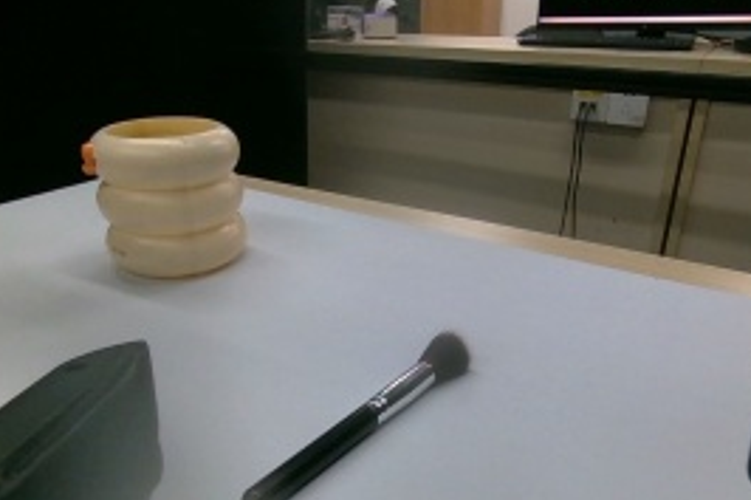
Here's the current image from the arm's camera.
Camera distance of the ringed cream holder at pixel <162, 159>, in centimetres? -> I'd estimate 39.6cm.
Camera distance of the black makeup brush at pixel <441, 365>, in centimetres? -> I'd estimate 32.1cm.
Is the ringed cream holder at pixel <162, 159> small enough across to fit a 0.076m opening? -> no
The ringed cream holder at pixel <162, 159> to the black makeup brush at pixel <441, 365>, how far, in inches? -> Close to 9.0in.
